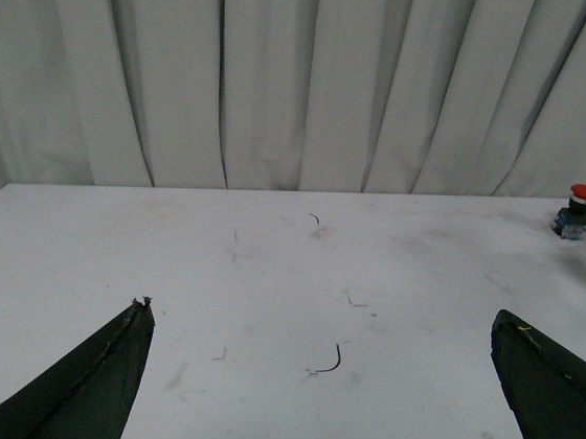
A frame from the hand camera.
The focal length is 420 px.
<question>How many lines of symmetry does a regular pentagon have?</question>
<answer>five</answer>
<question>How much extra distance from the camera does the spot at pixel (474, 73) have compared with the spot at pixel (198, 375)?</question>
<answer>About 19.6 centimetres further away.</answer>
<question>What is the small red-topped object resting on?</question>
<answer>the white tabletop</answer>
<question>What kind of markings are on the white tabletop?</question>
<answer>a few short dark curved marks and faint smudges</answer>
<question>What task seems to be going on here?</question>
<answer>unclear; the gripper is over a mostly empty table</answer>
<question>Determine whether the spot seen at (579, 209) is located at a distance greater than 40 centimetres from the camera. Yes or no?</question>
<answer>Yes</answer>
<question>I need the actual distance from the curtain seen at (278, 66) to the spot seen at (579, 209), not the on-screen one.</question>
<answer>About 47.0 centimetres.</answer>
